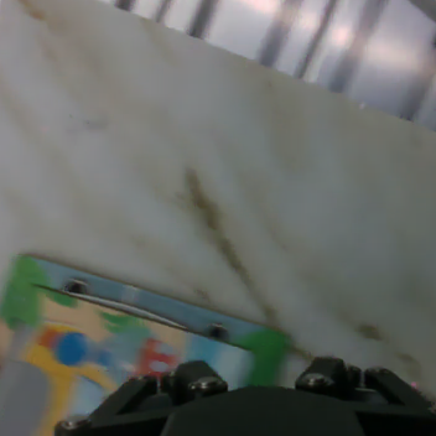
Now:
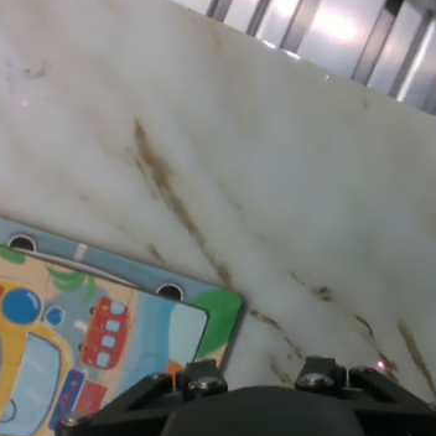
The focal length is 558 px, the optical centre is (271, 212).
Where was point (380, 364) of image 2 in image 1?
hidden
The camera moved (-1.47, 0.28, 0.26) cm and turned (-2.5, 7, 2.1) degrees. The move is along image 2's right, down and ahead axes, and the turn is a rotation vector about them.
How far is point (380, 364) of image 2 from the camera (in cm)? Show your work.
Same point in image 1: hidden, so can't triangulate
Depth by eye ≈ 29.6 cm
